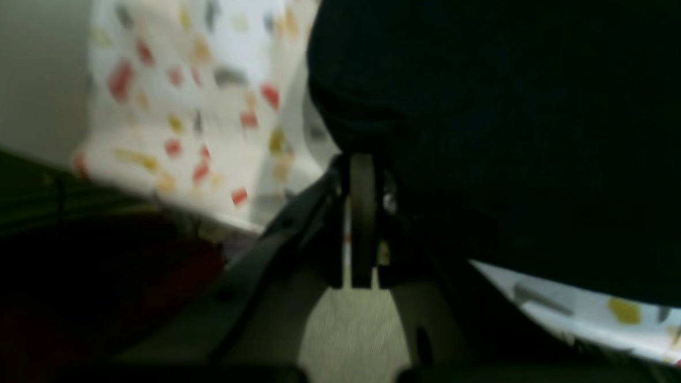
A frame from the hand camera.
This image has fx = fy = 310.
Query: Judge whether the black cloth seen at (529, 127) lies more than 6 centimetres away from the camera. Answer yes or no.
Result: Yes.
Query: between the spot at pixel (319, 36) and the table seen at (182, 98) which is further from camera
Result: That's the table seen at (182, 98).
Query: Depth estimate for the spot at pixel (296, 134), please. Roughly is fine.
Result: Approximately 17 centimetres.
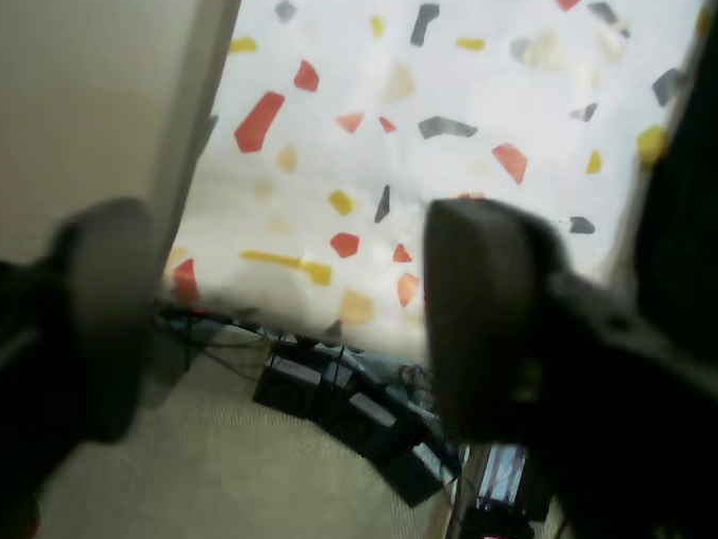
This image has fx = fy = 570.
Query: Judge whether the spot at pixel (120, 187) lies more than 10 centimetres away from the camera. Answer yes or no.
Result: Yes.
Query: between the spot at pixel (269, 469) and the spot at pixel (63, 183) which is further from camera
Result: That's the spot at pixel (269, 469).
Query: Depth estimate for the spot at pixel (446, 101), please. Roughly is fine.
Result: Approximately 20 centimetres.
